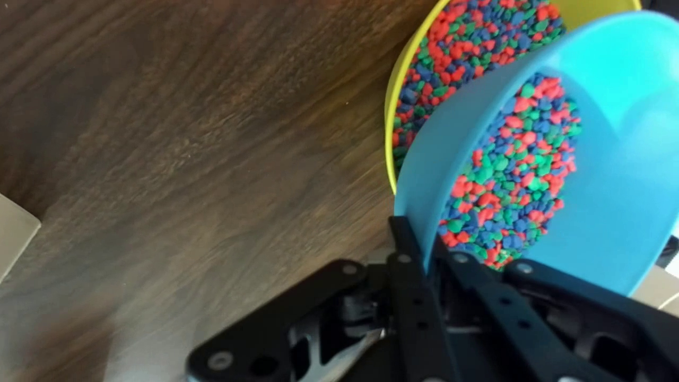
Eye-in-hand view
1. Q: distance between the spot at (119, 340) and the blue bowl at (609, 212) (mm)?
328
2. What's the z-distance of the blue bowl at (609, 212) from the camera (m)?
0.231
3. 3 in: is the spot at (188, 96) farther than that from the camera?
Yes.
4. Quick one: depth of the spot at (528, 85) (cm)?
19.3
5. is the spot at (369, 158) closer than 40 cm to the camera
Yes.
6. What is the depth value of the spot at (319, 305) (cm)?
10.2
